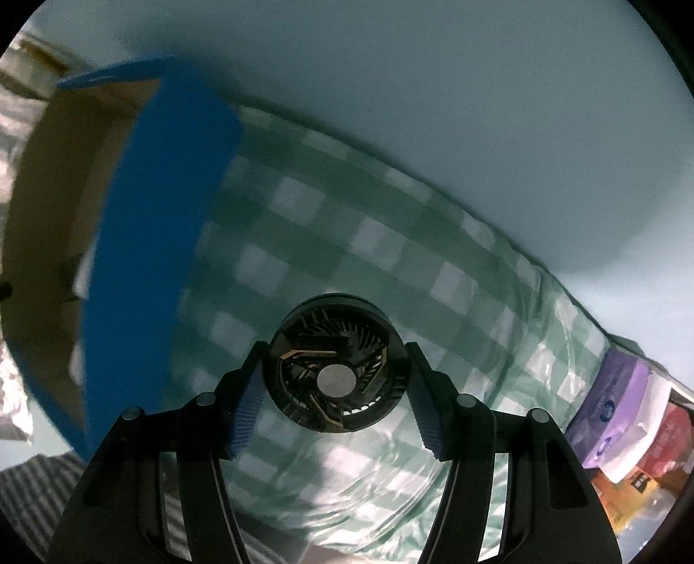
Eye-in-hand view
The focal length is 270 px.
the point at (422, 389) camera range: 8.8 centimeters.
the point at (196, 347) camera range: 21.0 centimeters.
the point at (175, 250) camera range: 17.3 centimeters.
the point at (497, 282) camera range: 20.0 centimeters.
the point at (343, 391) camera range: 10.0 centimeters.
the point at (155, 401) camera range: 19.6 centimeters.
